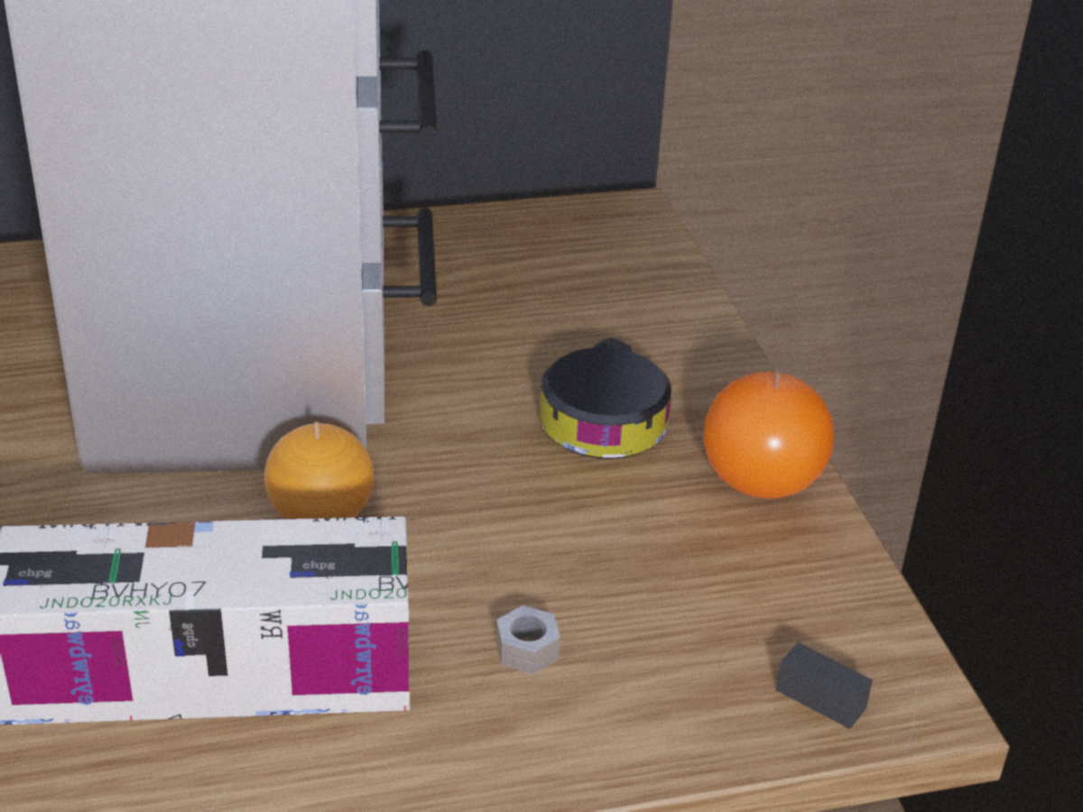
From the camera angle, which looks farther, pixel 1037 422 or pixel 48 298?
pixel 1037 422

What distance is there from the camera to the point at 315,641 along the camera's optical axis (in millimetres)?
820

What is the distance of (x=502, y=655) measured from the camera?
0.881 metres

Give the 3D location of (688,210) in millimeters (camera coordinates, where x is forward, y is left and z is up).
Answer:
(2826, -257, 342)

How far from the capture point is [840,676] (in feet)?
2.816

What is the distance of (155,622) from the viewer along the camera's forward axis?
80.3cm

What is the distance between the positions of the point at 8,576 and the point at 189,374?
0.637 ft

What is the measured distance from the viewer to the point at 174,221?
90.6 cm

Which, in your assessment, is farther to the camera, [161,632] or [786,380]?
[786,380]

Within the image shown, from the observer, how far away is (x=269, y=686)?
836 millimetres

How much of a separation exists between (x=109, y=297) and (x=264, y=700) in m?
0.257

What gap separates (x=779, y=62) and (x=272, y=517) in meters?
2.581

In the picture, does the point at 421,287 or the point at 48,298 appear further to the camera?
the point at 48,298

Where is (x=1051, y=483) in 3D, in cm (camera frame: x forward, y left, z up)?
(138.5, -43.8, -6.6)

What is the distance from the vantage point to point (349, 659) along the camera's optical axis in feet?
2.722

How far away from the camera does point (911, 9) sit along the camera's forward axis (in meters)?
3.612

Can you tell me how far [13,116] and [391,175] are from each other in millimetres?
295
